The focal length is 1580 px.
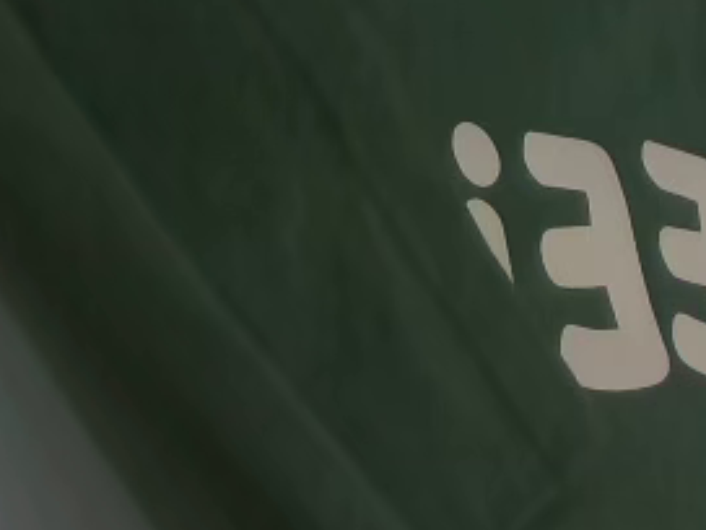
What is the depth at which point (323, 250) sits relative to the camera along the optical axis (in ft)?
0.878

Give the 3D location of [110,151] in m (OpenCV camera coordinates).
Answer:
(-0.037, -0.017, 0.240)

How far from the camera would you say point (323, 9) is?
0.287 meters

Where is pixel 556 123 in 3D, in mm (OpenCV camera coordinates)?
(41, -29, 328)

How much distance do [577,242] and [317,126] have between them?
0.070 metres

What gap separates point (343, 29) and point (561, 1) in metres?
0.073

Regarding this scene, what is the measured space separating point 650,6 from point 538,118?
6.1cm

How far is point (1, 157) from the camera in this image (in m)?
0.214

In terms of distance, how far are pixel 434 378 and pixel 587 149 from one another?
0.261ft

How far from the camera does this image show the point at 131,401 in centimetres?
21.2

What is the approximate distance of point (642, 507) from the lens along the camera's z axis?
0.307m

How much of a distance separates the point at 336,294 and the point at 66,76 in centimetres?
6.0

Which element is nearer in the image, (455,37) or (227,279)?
(227,279)

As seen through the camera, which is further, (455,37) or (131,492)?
(455,37)

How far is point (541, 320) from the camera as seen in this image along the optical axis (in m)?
0.304

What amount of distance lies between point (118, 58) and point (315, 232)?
4.6cm

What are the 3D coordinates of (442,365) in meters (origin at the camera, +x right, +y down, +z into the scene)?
(0.015, 0.017, 0.279)

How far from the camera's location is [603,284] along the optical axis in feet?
1.058

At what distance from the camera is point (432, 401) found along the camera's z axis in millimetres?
274

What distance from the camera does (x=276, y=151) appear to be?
0.875 feet
